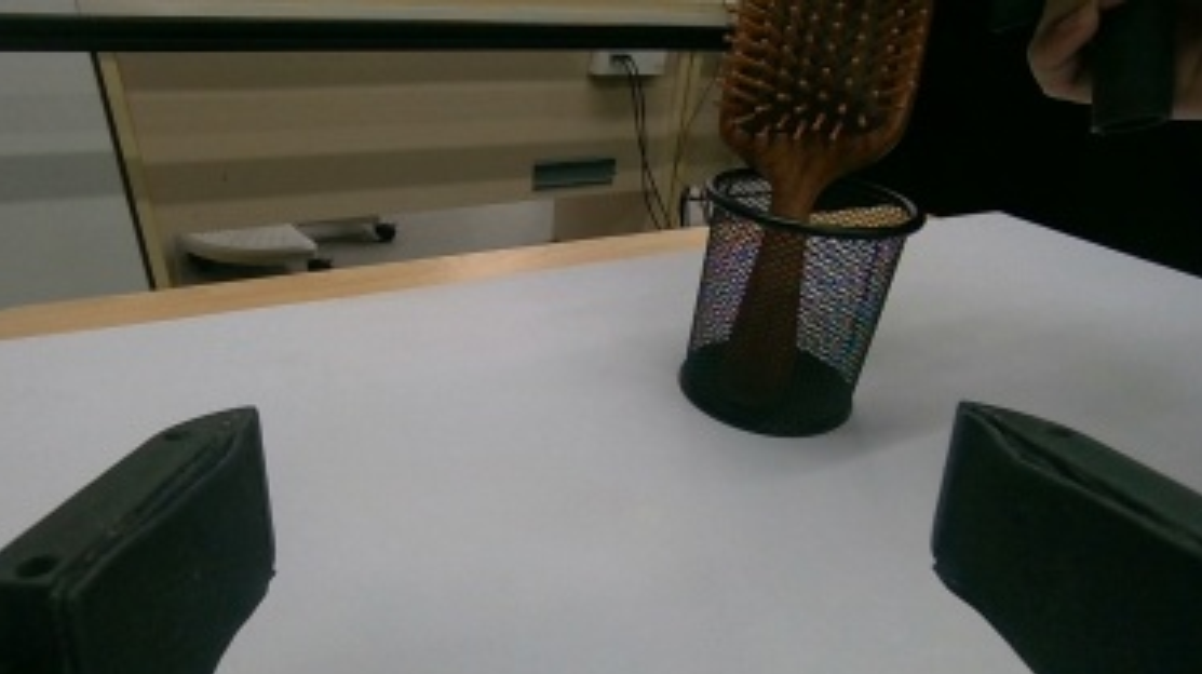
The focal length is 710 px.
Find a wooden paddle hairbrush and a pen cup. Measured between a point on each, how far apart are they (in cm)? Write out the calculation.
Wooden paddle hairbrush: pixel (827, 56), depth ≈ 29.5 cm
Pen cup: pixel (782, 332), depth ≈ 29.3 cm
Offset across the image ≈ 11.8 cm
Depth offset = 29.5 - 29.3 = 0.2 cm
Straight-line distance = sqrt(offset across the image^2 + depth offset^2) = sqrt(11.8^2 + 0.2^2) = 11.8 cm
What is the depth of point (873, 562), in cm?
24.8
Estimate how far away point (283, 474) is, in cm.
27.6
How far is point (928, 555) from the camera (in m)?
0.252
